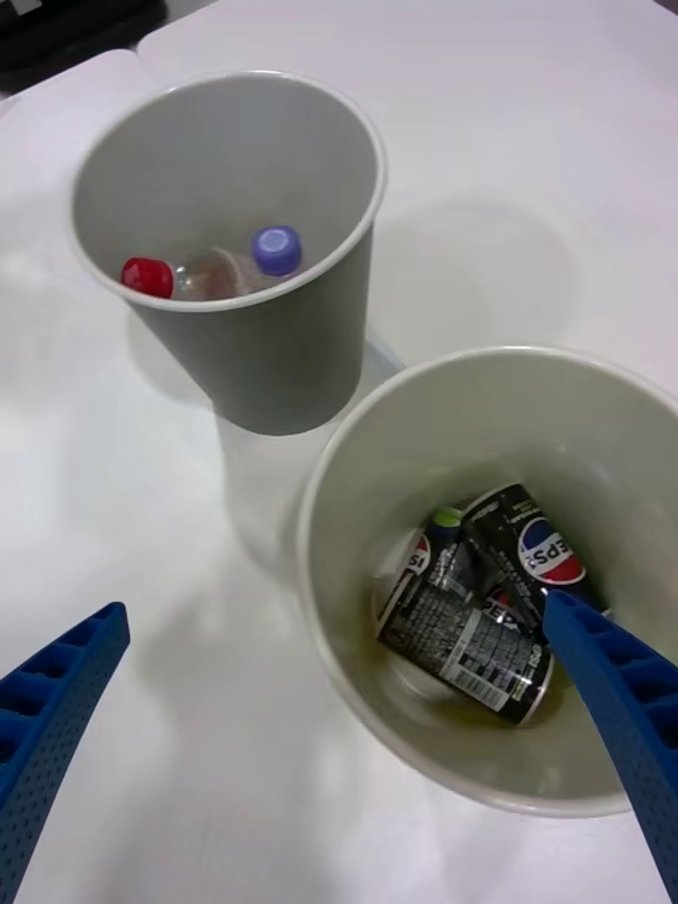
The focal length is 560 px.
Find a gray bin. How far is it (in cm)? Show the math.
Pixel: (284, 367)
Edges: (147, 103), (362, 347)
Span in the image = √((362 - 147)² + (347 - 103)²) = 325 px
Real span ≈ 23.6 cm
Distance = focal length × real span / span in the image = 560 × 23.6 / 325 = 40.7 cm
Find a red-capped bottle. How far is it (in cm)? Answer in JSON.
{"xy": [144, 274], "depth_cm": 37.2}
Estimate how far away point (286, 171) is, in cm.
43.6
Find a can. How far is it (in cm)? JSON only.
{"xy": [495, 602], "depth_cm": 39.3}
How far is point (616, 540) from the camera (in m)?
0.344
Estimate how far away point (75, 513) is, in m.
0.513
